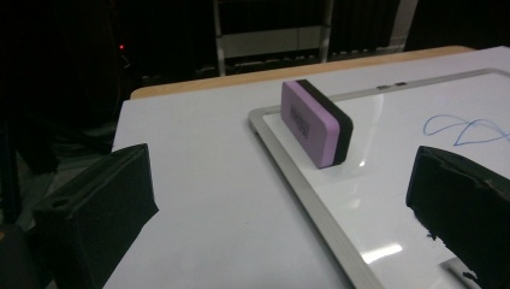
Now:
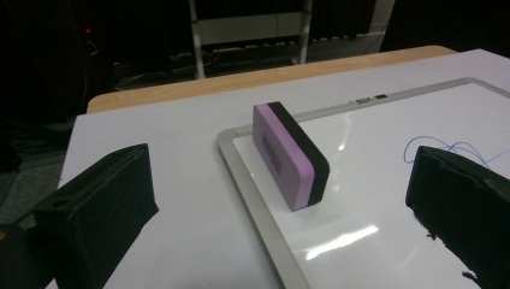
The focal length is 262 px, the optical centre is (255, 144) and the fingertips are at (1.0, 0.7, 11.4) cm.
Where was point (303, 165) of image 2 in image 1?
[329, 121]
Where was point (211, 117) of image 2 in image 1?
[241, 101]
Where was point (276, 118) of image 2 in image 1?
[303, 90]
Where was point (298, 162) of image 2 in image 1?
[324, 119]
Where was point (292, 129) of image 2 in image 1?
[319, 98]
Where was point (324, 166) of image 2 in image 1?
[348, 123]
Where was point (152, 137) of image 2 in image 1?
[188, 118]
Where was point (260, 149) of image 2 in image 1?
[288, 122]
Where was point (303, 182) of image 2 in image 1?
[330, 136]
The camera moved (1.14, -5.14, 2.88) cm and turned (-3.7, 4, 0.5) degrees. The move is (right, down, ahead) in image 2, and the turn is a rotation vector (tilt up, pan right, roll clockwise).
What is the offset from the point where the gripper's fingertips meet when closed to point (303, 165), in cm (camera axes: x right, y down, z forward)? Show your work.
Match in image 1: (329, 121)
Lens distortion: small
Corrected for the turn = (329, 121) rotated by (3.7, -4, -0.5) degrees = (310, 104)
Disparity in y = 104 - 165 = -61 px
Pixels from centre = 104 - 144 = -40 px
Depth = (focal length × move down - pixels from centre × move ahead) / disparity = (262 × (-5.14) - (-40) × 2.88) / (-61) = (-1346.68 - (-115.2)) / (-61) = -1231.48 / (-61) = 20.2 cm
Right of the camera = (x - centre x) × depth / focal length = (303 - 255) × 20.2 / 262 = 3.7 cm
Down from the camera = (y - centre y) × depth / focal length = (165 - 144) × 20.2 / 262 = 1.6 cm
Offset = (right, down, depth) - fingertips = (3.7, 1.6, 20.2) - (1.0, 0.7, 11.4) = (2.7, 0.9, 8.8) cm
Would the fingertips close on that exact spot? no
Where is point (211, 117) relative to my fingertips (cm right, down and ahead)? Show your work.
Match in image 1: (241, 101)
Lens distortion: small
Corrected for the turn = (241, 101) rotated by (3.7, -4, -0.5) degrees = (222, 83)
Disparity in y = 83 - 117 = -34 px
Pixels from centre = 83 - 144 = -61 px
Depth = (focal length × move down - pixels from centre × move ahead) / disparity = (262 × (-5.14) - (-61) × 2.88) / (-34) = (-1346.68 - (-175.68)) / (-34) = -1171 / (-34) = 34.4 cm
Right of the camera = (x - centre x) × depth / focal length = (211 - 255) × 34.4 / 262 = -5.8 cm
Down from the camera = (y - centre y) × depth / focal length = (117 - 144) × 34.4 / 262 = -3.5 cm
Offset = (right, down, depth) - fingertips = (-5.8, -3.5, 34.4) - (1.0, 0.7, 11.4) = (-6.8, -4.2, 23.0) cm
Would the fingertips close on that exact spot? no
